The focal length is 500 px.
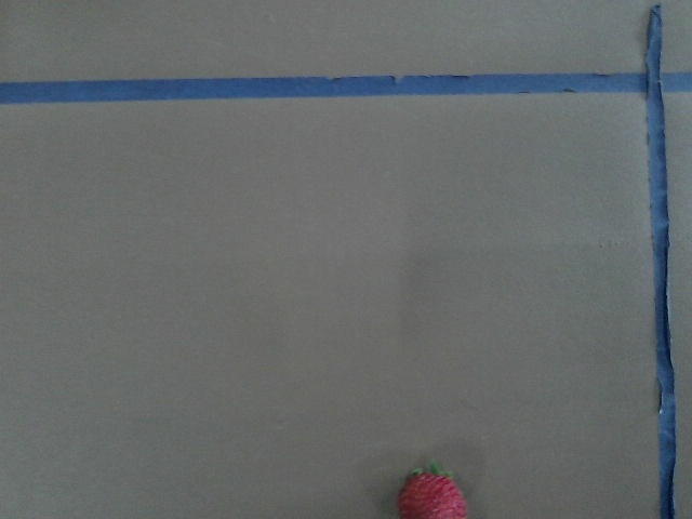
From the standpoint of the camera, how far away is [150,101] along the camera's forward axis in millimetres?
231

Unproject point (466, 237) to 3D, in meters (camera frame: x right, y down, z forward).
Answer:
(0.059, -0.012, 0.246)

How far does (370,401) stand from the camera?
9.46 inches

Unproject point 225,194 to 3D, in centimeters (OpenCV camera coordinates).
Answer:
(-5.6, -3.2, 23.4)

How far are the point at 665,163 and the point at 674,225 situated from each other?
0.03m

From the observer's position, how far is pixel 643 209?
0.26 m

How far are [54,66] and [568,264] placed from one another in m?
0.26

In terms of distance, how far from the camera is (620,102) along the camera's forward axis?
0.837 feet

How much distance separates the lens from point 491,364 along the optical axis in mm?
247

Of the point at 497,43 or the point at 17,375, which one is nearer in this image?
the point at 17,375

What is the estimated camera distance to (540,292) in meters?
0.25

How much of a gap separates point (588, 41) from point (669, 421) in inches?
7.80

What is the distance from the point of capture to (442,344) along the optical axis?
244mm

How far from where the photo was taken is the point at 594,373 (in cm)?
25.2

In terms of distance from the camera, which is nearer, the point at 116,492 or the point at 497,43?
the point at 116,492

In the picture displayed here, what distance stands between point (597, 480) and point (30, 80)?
33.0 centimetres

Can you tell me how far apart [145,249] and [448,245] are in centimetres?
14.2

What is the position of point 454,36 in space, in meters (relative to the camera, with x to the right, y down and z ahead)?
(0.053, -0.111, 0.246)

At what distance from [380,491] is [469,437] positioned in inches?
1.99

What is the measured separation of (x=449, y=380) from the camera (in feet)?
0.80
